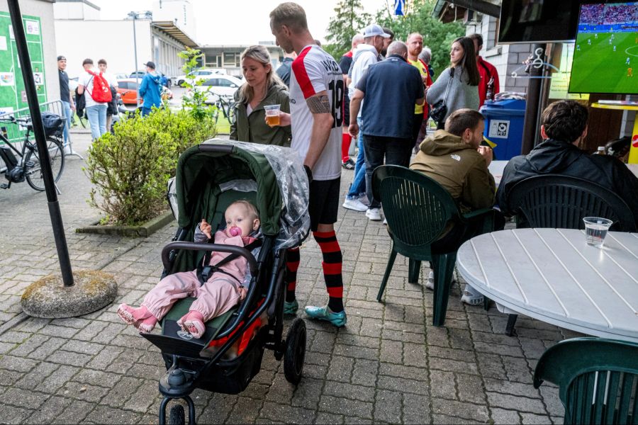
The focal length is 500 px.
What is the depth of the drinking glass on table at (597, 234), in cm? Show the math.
Edge pixels: (598, 217), (598, 247)
True span ≈ 14.2 cm
Span in pixels = 247 - 217 = 30 px
Distance = focal length * true span / span in pixels = 500 * 14.2 / 30 = 236.7 cm
